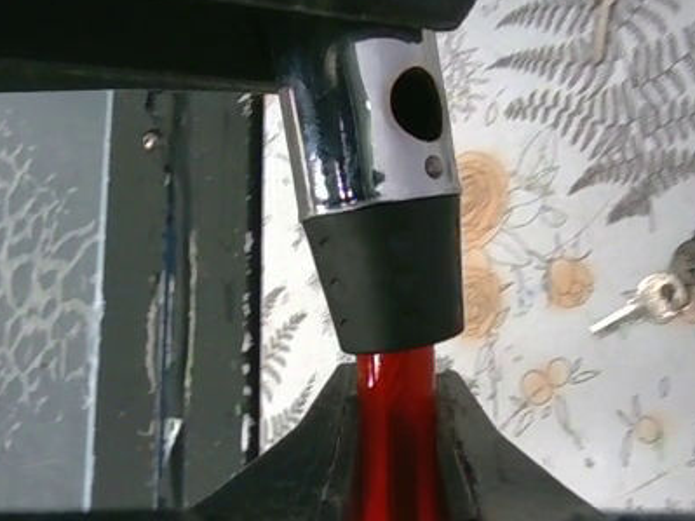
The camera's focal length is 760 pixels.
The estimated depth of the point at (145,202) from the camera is 43 cm.
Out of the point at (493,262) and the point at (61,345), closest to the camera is the point at (493,262).
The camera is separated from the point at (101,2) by 11 cm.
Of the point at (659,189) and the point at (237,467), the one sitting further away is the point at (237,467).
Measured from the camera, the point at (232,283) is 38 cm away.
